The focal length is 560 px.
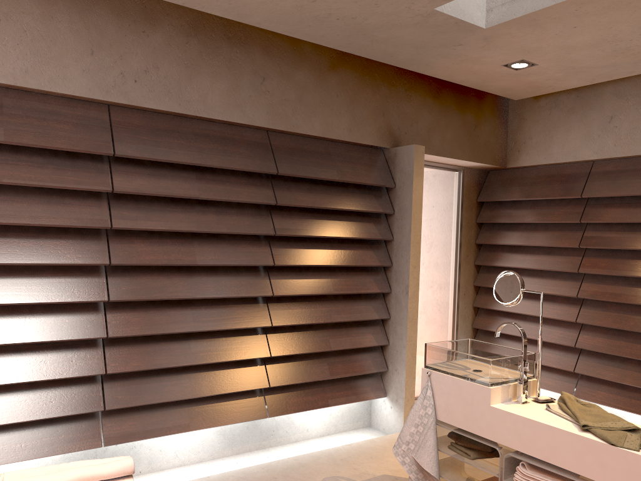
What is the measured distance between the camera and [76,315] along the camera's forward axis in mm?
2842

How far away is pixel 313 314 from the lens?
365cm

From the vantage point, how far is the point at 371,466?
10.6 ft

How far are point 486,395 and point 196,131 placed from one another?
6.95ft

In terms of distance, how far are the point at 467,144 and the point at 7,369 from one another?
359 centimetres

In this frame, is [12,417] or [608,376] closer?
[12,417]

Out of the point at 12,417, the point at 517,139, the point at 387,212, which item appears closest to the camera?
the point at 12,417

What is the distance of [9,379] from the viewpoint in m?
2.63

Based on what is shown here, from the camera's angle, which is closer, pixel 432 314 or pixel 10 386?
pixel 10 386

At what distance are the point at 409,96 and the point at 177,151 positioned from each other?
1.91 meters

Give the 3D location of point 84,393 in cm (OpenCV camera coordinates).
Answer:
(-122, 79, 287)

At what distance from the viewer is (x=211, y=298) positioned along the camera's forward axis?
127 inches

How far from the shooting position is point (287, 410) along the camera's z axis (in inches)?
139

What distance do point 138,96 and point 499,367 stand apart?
2.30 m

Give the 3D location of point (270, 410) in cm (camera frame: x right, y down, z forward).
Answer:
(-31, 106, 347)

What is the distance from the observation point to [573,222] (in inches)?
167

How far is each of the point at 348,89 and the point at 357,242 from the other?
1.06 meters

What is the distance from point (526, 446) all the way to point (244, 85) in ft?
8.11

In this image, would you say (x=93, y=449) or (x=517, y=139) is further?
(x=517, y=139)

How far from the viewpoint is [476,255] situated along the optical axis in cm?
502

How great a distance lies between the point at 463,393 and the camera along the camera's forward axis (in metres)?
2.59

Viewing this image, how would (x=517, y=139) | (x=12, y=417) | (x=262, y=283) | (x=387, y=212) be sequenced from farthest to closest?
(x=517, y=139) > (x=387, y=212) > (x=262, y=283) > (x=12, y=417)

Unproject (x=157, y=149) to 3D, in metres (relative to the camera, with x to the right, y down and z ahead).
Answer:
(-0.89, -0.50, 3.03)
